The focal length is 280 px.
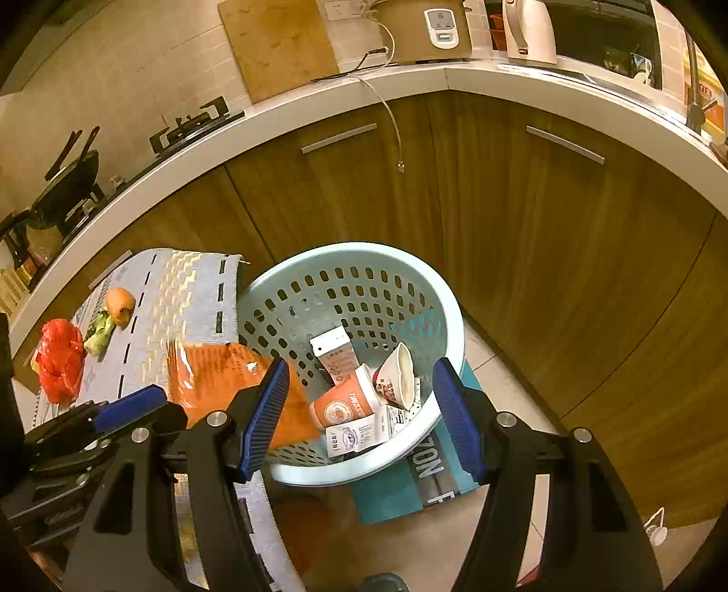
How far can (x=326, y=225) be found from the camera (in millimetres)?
542

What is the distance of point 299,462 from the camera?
239mm

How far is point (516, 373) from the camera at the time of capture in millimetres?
785

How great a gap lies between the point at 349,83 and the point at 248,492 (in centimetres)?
52.4

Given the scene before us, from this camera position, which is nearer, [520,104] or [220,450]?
[220,450]

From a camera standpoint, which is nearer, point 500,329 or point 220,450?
point 220,450

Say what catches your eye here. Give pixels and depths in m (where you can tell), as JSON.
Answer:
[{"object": "light blue perforated basket", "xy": [437, 292], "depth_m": 0.257}, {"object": "teal box", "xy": [400, 492], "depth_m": 0.344}, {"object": "red plastic bag", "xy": [58, 360]}]

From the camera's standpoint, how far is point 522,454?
0.06 m

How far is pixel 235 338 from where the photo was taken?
0.21 meters

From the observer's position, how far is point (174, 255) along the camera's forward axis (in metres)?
0.30

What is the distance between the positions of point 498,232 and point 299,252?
0.43 m

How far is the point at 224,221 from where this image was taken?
1.458ft

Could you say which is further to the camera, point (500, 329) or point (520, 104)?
point (500, 329)

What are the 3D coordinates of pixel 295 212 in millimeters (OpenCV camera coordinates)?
(-127, -155, 497)

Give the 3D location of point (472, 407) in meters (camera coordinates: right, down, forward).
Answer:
(0.035, 0.036, 0.081)

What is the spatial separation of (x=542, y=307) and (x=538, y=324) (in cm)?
5.4

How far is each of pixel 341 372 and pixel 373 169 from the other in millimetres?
375

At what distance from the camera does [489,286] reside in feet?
2.28
